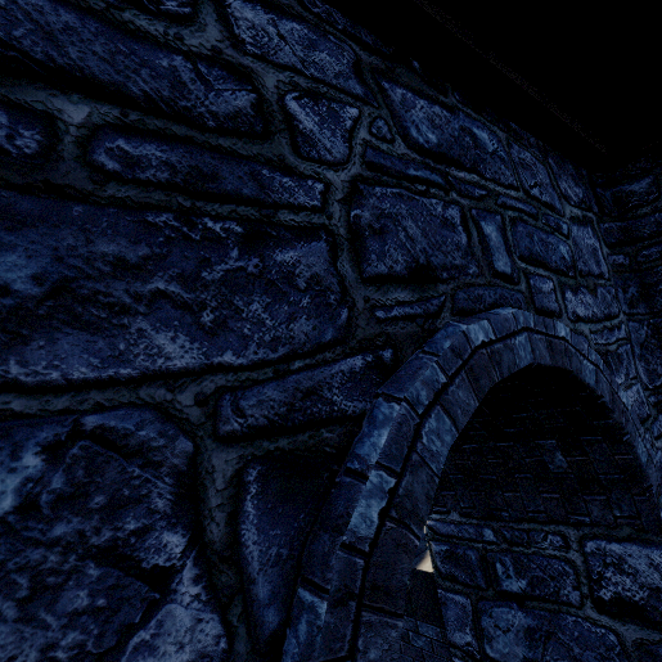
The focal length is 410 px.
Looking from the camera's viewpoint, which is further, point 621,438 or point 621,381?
point 621,381

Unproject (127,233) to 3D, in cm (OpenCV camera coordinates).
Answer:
(-49, -24, 103)

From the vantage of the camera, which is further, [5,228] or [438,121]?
[438,121]

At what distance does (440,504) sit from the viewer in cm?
412

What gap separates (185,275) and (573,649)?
13.6 ft

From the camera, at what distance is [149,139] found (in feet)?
3.70

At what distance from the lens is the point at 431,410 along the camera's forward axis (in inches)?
56.4

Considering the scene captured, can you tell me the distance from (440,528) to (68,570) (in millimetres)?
4011

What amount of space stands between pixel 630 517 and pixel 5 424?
3.62 metres

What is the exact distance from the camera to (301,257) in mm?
1358

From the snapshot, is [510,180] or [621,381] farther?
[621,381]

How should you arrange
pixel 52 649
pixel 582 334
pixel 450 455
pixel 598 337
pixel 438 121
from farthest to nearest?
pixel 450 455 > pixel 598 337 > pixel 582 334 > pixel 438 121 > pixel 52 649

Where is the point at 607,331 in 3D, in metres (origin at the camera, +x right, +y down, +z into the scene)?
(2.25, 0.00, 3.20)

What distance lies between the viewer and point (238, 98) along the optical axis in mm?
1352

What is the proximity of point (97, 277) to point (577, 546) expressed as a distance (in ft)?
12.3

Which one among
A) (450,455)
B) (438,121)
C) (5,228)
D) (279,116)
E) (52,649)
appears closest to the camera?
(52,649)

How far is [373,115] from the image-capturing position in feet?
5.96

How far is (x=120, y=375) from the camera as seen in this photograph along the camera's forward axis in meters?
0.95

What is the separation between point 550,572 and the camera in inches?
131

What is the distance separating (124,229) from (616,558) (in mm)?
3768

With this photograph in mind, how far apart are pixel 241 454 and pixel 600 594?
345 cm

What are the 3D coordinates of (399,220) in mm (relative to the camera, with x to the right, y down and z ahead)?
(296, -477, 1747)

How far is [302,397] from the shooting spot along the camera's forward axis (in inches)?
48.5
